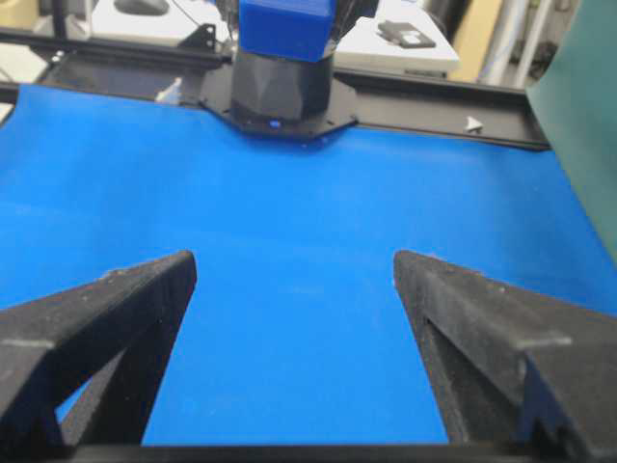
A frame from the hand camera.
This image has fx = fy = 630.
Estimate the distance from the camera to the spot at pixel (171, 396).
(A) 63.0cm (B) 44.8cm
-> B
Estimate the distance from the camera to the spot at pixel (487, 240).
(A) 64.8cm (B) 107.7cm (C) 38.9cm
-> A
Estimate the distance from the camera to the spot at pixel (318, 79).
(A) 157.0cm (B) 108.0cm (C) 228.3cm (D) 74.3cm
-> D
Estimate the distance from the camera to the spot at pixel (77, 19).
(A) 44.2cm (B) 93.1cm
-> B
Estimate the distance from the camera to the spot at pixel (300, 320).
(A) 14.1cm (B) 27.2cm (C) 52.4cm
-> C
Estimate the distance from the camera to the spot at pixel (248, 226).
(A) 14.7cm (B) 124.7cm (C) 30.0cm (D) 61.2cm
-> D
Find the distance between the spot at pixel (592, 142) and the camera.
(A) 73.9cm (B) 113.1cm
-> A
